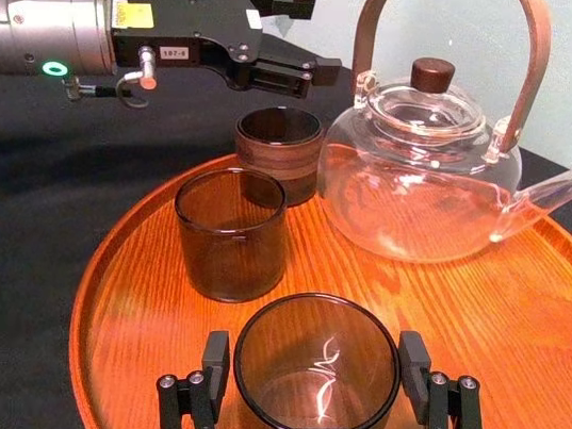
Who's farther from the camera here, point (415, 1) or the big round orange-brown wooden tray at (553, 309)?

point (415, 1)

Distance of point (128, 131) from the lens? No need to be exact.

around 46 cm

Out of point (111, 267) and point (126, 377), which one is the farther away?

point (111, 267)

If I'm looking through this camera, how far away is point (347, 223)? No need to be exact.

around 29 cm

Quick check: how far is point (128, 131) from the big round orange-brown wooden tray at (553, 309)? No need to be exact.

around 42 cm

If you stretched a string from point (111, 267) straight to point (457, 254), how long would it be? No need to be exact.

around 23 cm

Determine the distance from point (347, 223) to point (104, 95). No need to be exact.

around 20 cm

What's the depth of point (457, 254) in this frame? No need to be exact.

around 28 cm

